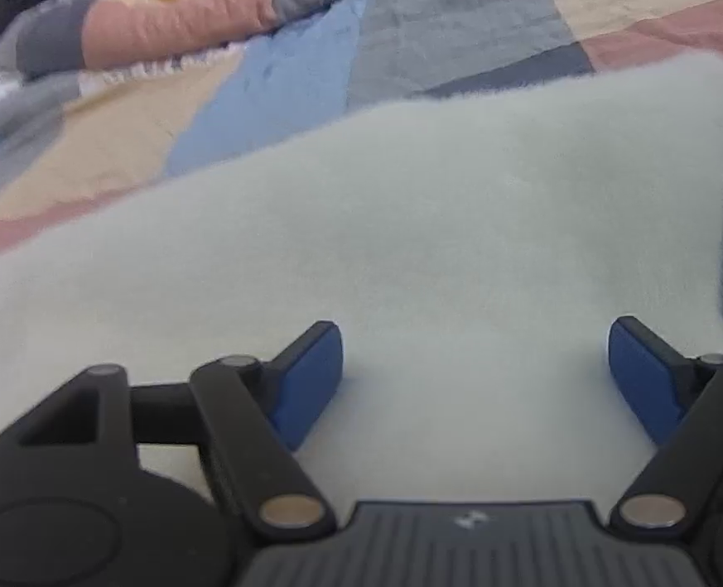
Question: What is the distance between the spot at pixel [691, 112] and the spot at pixel [657, 23], measured point to point? I need it in cm. Round it. Answer in a sentence.
Answer: They're about 21 centimetres apart.

Question: What's the camera depth reading for the spot at pixel [427, 65]? I need it in cm. Round it. Tell me briefly.
Answer: Approximately 41 centimetres.

Question: what depth is the spot at pixel [696, 315] at
I need it in cm. Round it. Tell me briefly.
Answer: Estimated at 14 centimetres.

